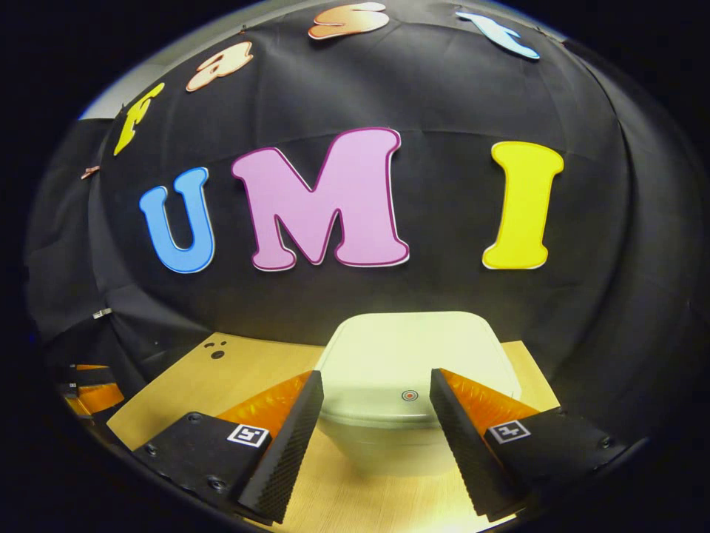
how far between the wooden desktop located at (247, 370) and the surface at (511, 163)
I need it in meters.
The distance is about 0.884 m.
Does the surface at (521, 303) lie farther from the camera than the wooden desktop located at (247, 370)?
Nope
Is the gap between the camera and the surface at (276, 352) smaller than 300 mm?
Nope
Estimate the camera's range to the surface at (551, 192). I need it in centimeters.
Its depth is about 32.3 cm.
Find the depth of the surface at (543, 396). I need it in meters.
Depth: 0.325 m.
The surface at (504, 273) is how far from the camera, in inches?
About 17.1 in from the camera.
